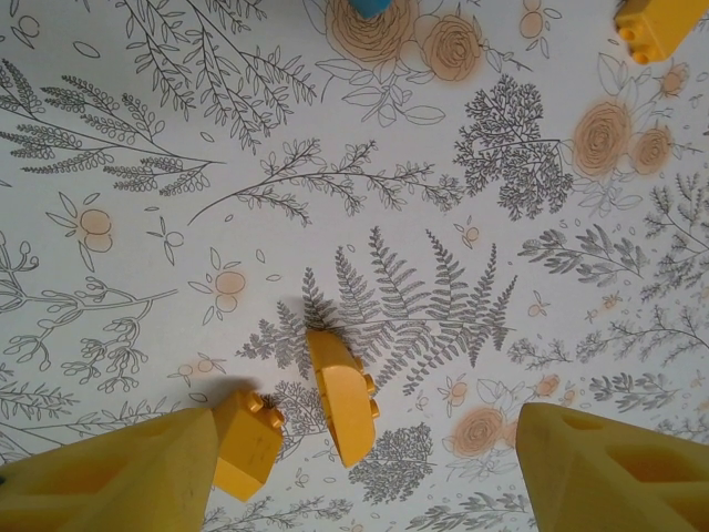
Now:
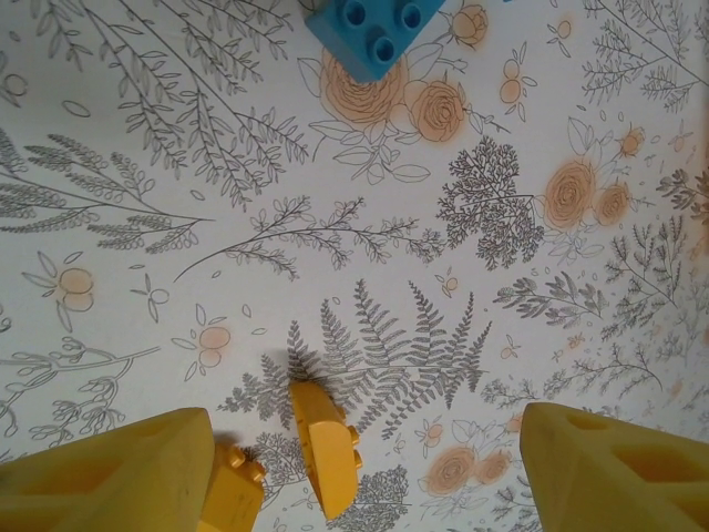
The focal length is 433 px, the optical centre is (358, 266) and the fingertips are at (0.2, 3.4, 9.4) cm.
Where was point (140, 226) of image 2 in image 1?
[152, 168]
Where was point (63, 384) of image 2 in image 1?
[89, 322]
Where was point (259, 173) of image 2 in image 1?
[267, 114]
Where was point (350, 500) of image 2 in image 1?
[368, 449]
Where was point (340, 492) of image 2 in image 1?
[357, 440]
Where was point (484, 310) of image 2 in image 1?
[508, 264]
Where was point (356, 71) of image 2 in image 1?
[363, 6]
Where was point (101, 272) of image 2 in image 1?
[118, 213]
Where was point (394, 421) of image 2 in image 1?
[416, 377]
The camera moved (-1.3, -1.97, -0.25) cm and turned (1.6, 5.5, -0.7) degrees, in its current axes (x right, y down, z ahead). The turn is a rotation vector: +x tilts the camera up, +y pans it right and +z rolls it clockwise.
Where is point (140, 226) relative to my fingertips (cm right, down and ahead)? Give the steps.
In image 1: (152, 168)
Lens distortion: small
With the camera's turn undone = (152, 168) rotated by (-1.6, -5.5, 0.7) degrees = (101, 173)
Disparity in y = 173 - 226 = -53 px
Pixels from centre = 173 - 266 = -93 px
Depth = (focal length * move down - pixels from centre * move ahead) / disparity = (433 * (-1.97) - (-93) * (-0.25)) / (-53) = (-853.01 - 23.25) / (-53) = -876.26 / (-53) = 16.5 cm
Right of the camera = (x - centre x) * depth / focal length = (140 - 358) * 16.5 / 433 = -8.3 cm
Down from the camera = (y - centre y) * depth / focal length = (226 - 266) * 16.5 / 433 = -1.5 cm
Offset = (right, down, depth) - fingertips = (-8.3, -1.5, 16.5) - (0.2, 3.4, 9.4) = (-8.5, -4.9, 7.1) cm
Between the fingers? no
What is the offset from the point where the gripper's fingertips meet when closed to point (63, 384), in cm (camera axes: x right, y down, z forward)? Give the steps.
In image 1: (89, 322)
Lens distortion: small
With the camera's turn undone = (89, 322) rotated by (-1.6, -5.5, 0.7) degrees = (25, 335)
Disparity in y = 335 - 384 = -49 px
Pixels from centre = 335 - 266 = 69 px
Depth = (focal length * move down - pixels from centre * move ahead) / disparity = (433 * (-1.97) - 69 * (-0.25)) / (-49) = (-853.01 - (-17.25)) / (-49) = -835.76 / (-49) = 17.1 cm
Right of the camera: about -11.8 cm
Down from the camera: about 4.7 cm
Offset = (right, down, depth) - fingertips = (-11.8, 4.7, 17.1) - (0.2, 3.4, 9.4) = (-12.0, 1.3, 7.7) cm
Between the fingers? no
